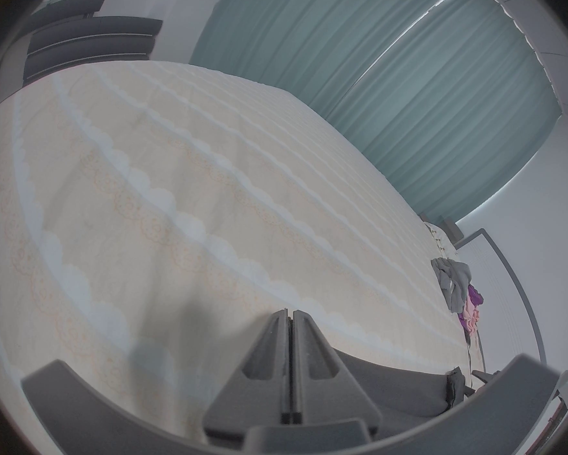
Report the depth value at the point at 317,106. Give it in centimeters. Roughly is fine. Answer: about 116 cm
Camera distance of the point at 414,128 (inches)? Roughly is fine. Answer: about 41 in
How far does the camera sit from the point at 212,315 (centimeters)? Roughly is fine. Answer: about 9 cm
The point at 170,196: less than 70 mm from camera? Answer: no
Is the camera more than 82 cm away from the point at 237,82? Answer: no
